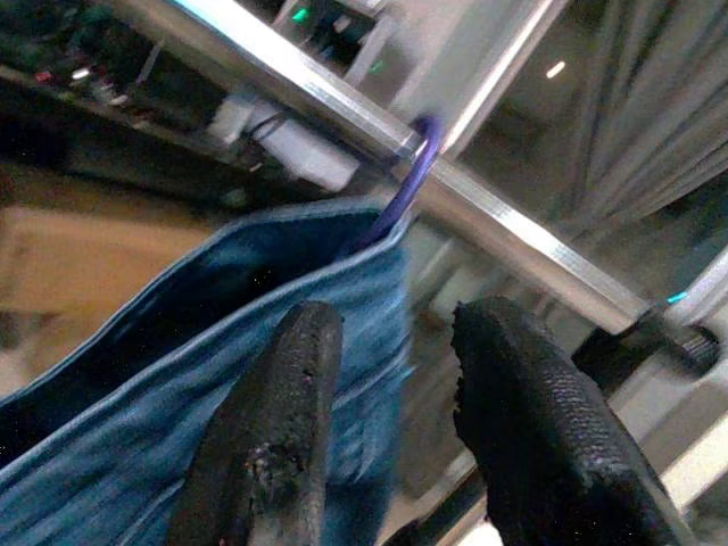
what is distance of the purple hook to the camera
Report lengths in centimetres. Digits only.
Answer:
14.5
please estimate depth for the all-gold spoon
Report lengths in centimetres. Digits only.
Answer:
Not in the image.
